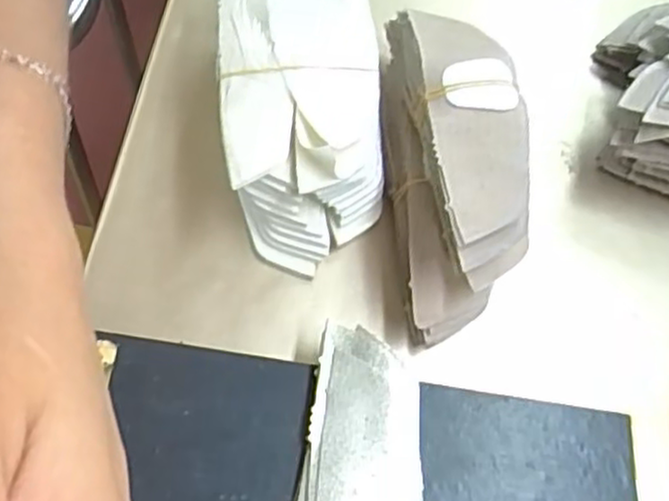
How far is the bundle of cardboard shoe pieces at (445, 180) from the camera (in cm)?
41.7
